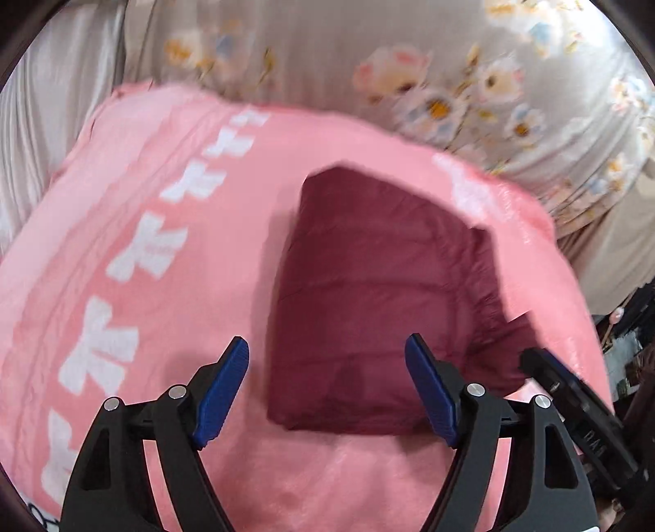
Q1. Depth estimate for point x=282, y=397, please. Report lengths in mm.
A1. 174 millimetres.

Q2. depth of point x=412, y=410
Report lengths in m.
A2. 0.173 metres.

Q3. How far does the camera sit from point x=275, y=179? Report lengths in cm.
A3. 41.4 centimetres.

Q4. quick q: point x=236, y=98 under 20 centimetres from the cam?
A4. No.

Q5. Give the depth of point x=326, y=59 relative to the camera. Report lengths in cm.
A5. 45.1 centimetres.

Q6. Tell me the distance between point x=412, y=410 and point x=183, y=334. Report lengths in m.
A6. 0.222 metres.

